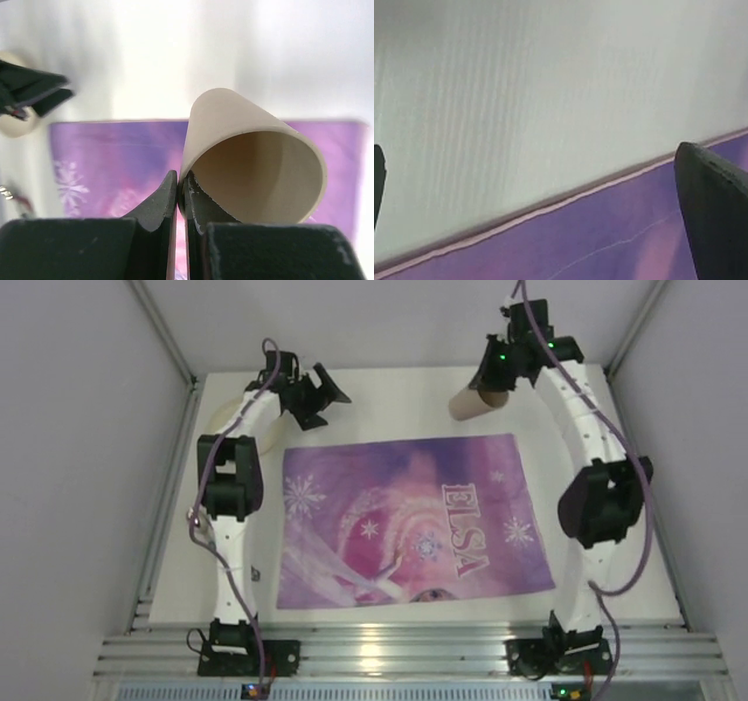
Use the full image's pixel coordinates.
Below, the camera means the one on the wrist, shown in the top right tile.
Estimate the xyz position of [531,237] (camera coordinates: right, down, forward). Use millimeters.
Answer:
(-15, 46, 250)

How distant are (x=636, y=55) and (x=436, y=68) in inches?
4.75

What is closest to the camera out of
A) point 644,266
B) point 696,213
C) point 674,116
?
point 696,213

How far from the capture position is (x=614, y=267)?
0.33 meters

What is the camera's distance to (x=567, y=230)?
272mm

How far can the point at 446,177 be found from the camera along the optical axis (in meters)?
0.20

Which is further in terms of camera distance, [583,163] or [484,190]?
[583,163]

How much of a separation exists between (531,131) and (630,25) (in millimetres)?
73

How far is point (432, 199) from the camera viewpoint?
195 millimetres

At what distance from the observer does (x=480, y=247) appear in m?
0.23

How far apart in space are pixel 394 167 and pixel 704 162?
0.10 metres

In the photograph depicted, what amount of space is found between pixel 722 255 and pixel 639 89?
16.4cm

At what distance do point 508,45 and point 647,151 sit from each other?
0.464ft

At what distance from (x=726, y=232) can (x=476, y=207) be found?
0.12 m

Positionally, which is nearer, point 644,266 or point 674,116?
point 674,116

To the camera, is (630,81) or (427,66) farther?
(630,81)

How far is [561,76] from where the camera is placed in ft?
0.73

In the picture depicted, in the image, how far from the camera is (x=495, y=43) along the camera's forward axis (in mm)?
187

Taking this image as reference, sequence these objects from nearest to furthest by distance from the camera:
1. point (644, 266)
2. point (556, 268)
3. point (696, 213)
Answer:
point (696, 213)
point (556, 268)
point (644, 266)

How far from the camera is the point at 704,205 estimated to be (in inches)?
5.07

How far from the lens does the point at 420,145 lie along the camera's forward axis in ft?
0.59

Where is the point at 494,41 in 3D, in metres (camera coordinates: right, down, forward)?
(-0.025, -0.037, 0.186)

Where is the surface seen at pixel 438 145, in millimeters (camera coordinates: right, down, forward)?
(-45, 2, 186)
